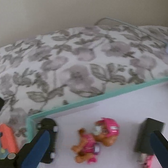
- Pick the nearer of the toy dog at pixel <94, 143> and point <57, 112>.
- the toy dog at pixel <94, 143>
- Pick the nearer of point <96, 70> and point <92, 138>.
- point <92, 138>
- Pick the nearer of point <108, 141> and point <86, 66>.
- point <108, 141>
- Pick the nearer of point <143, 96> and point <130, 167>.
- point <130, 167>
